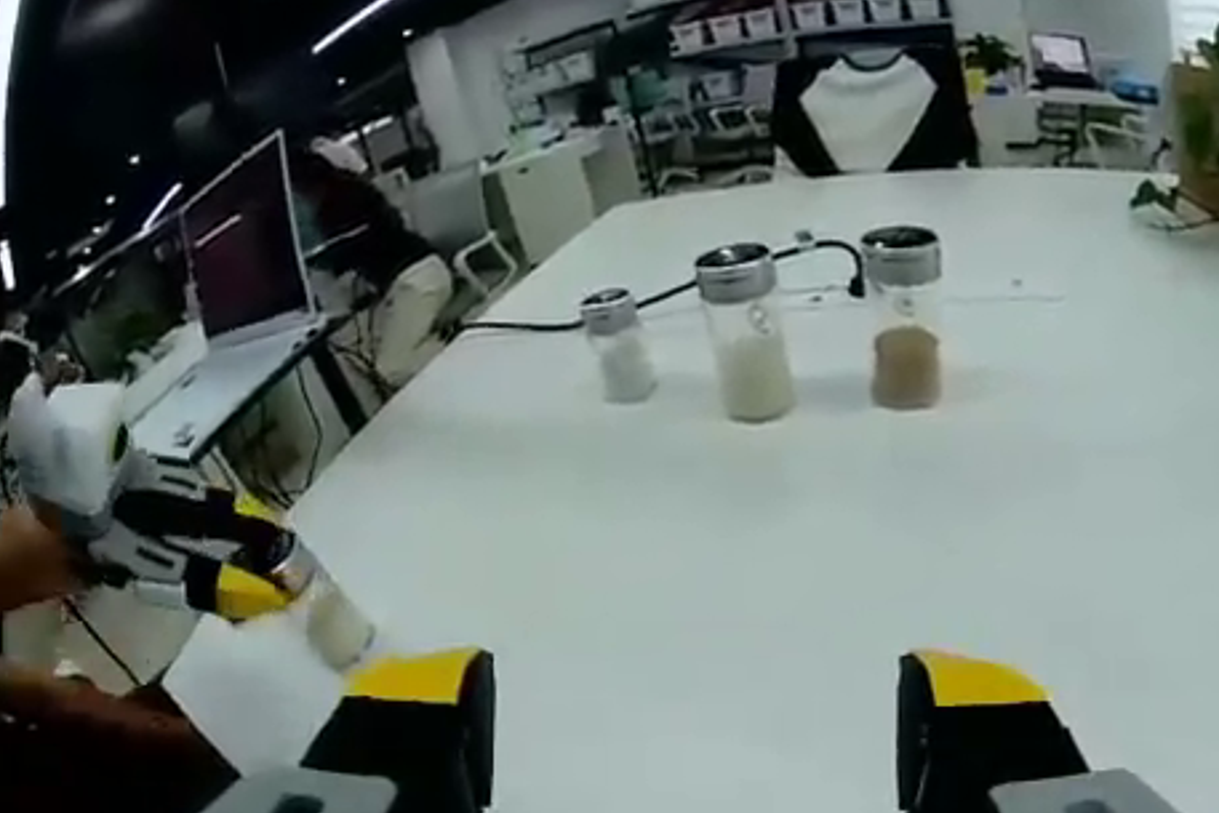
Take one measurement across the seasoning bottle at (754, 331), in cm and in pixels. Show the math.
Real size ≈ 4.7 cm
Edges: (714, 338), (780, 327)
Apparent size = √((780 − 714)² + (338 − 327)²) = 67 px
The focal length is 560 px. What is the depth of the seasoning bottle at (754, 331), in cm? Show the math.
Distance = focal length × real size ÷ apparent size = 560 × 4.7 ÷ 67 = 39.3 cm
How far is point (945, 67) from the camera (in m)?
0.93
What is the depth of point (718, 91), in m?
4.58
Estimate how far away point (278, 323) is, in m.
0.58
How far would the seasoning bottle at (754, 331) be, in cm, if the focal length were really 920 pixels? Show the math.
Distance = focal length × real size ÷ apparent size = 920 × 4.7 ÷ 67 = 64.5 cm
